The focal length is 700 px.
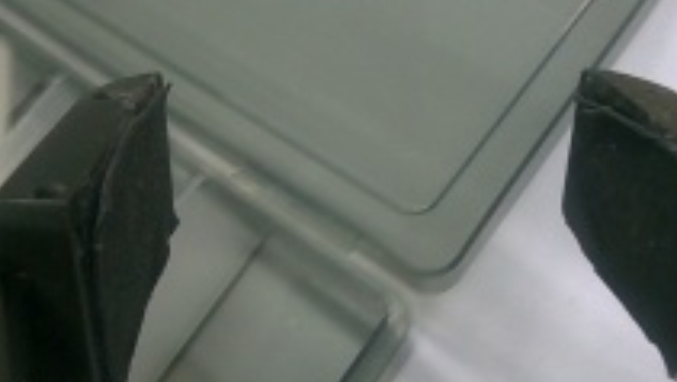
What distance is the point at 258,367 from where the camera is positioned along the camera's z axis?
0.554 feet

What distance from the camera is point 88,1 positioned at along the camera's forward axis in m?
0.226

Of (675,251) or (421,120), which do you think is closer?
(675,251)

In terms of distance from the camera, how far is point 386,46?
19.2cm

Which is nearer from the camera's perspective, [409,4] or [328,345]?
[328,345]

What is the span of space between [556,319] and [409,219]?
4.0 centimetres

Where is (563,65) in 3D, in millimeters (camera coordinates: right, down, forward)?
(57, -32, 177)

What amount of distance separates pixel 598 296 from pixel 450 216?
0.122ft

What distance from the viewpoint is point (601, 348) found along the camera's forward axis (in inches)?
6.05

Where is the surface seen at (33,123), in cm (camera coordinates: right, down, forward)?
(-7.3, -1.6, 16.4)

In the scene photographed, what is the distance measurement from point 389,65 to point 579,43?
4.9 centimetres

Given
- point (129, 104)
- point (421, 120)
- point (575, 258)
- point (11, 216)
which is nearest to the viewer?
point (11, 216)

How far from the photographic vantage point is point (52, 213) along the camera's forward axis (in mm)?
70

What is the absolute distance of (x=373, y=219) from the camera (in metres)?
0.175

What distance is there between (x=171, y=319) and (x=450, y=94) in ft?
0.300

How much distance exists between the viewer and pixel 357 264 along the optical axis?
17.2 centimetres

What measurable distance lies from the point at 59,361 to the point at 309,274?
10.1 cm

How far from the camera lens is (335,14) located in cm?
20.0

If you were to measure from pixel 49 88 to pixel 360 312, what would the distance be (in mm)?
93

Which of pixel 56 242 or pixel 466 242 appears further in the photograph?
pixel 466 242

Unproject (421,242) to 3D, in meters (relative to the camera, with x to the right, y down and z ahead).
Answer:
(0.020, 0.012, 0.170)

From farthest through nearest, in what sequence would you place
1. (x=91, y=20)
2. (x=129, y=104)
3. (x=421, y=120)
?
(x=91, y=20) > (x=421, y=120) > (x=129, y=104)

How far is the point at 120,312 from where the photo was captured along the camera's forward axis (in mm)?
82
